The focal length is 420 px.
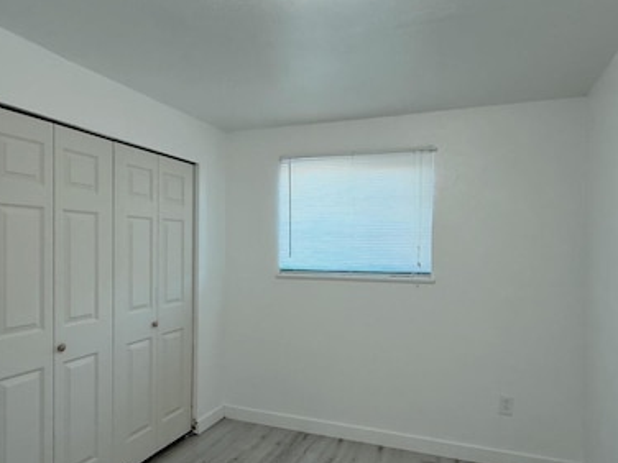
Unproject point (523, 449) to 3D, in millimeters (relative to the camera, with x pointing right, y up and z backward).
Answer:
(1366, -1393, -2565)

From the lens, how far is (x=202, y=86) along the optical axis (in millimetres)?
2427

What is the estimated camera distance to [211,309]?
3254 millimetres

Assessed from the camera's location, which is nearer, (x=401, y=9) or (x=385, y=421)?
(x=401, y=9)

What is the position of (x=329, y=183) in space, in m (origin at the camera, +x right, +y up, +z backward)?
(0.15, 0.35, -3.11)

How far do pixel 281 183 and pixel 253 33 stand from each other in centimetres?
151

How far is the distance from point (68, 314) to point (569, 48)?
2.73 m

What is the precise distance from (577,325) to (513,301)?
0.38m

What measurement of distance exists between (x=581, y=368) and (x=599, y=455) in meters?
0.51

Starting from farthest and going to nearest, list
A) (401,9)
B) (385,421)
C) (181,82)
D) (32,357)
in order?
(385,421)
(181,82)
(32,357)
(401,9)

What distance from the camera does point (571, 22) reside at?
1691mm

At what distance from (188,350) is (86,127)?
1678 mm

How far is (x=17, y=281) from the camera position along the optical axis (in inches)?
74.6

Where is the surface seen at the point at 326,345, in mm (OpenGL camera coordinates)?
(129, -863, -3073)

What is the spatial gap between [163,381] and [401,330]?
1666 millimetres

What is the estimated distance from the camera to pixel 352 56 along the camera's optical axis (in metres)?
2.03

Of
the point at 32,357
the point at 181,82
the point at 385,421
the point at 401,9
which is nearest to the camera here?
the point at 401,9

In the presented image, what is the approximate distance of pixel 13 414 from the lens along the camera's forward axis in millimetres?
1884

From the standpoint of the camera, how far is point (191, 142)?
118 inches

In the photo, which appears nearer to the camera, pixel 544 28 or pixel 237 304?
pixel 544 28

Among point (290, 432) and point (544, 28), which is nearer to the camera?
point (544, 28)

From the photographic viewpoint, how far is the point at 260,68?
2168 mm

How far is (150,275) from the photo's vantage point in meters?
2.69
